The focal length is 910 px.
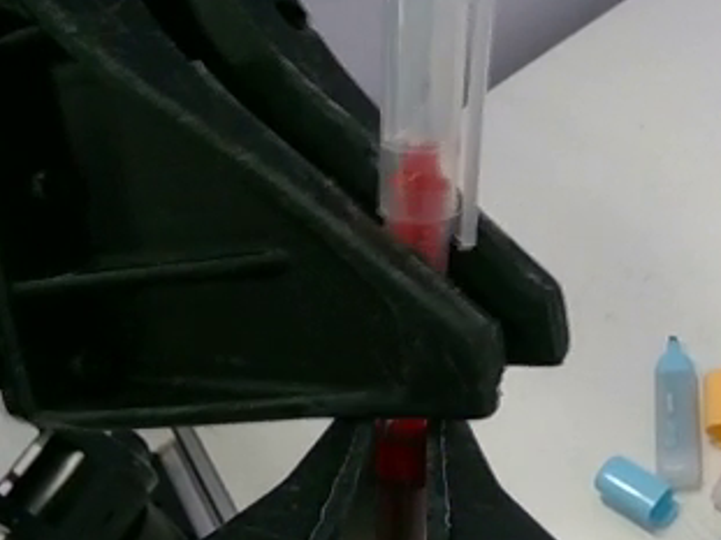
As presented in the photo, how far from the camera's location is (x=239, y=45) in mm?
162

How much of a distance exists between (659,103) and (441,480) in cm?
66.9

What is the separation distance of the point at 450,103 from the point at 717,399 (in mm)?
422

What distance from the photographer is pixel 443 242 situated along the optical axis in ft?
0.440

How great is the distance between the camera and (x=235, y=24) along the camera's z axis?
163mm

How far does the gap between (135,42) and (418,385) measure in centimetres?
6.6

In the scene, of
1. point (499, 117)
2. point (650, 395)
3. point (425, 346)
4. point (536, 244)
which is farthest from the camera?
point (499, 117)

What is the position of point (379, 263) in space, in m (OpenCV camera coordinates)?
(0.003, -0.001, 0.125)

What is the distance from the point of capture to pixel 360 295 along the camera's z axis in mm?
127

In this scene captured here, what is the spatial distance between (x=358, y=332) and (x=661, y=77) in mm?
677

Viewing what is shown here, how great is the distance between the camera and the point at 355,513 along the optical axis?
9.8 cm

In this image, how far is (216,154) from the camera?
5.25 inches

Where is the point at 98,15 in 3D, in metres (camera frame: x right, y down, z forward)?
(-0.039, -0.038, 0.140)

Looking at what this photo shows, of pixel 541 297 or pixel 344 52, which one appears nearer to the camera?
pixel 541 297

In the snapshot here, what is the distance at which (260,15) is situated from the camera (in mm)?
164

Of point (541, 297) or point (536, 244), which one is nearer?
point (541, 297)

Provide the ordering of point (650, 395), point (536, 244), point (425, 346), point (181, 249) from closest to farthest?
point (425, 346) < point (181, 249) < point (650, 395) < point (536, 244)

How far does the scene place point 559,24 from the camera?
2.894ft

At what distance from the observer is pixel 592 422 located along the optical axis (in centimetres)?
53.4

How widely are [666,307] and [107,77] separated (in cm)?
49.7

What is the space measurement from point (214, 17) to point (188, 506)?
19.35 inches

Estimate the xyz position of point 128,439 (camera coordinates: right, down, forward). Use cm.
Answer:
(-12.6, 9.3, 50.5)
